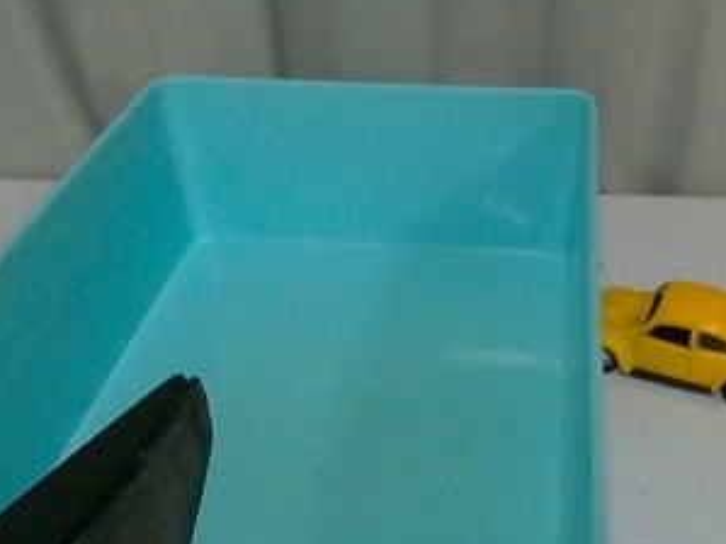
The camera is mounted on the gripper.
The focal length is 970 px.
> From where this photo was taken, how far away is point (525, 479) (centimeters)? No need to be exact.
Maybe 42 cm.
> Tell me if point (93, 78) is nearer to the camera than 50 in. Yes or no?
yes
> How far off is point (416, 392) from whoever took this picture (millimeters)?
It's roughly 473 mm from the lens.
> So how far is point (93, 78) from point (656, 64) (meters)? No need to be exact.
The distance is about 0.34 m.
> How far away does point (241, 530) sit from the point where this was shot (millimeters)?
418 mm from the camera.
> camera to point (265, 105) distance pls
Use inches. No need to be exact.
It's about 21 in away.
